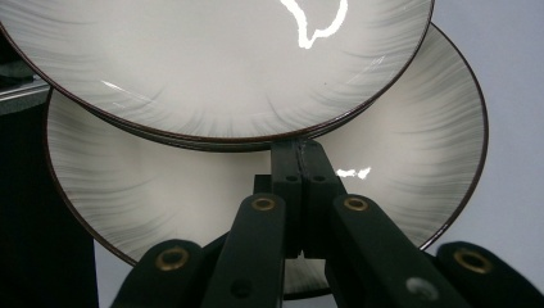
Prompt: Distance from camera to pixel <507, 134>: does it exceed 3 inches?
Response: Yes

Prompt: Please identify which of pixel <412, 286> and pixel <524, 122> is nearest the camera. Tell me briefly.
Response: Between pixel <412, 286> and pixel <524, 122>, the one that comes first in depth is pixel <412, 286>.

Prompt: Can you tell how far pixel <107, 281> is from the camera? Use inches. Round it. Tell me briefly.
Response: From the viewpoint of this photo, pixel <107, 281> is 4 inches away.

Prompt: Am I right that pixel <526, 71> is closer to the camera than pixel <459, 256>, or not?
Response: No

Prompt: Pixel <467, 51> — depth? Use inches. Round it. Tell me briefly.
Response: From the lens, pixel <467, 51> is about 7 inches away.

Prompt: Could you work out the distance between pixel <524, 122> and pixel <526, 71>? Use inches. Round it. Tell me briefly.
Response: Taking depth into account, pixel <524, 122> and pixel <526, 71> are 2 inches apart.

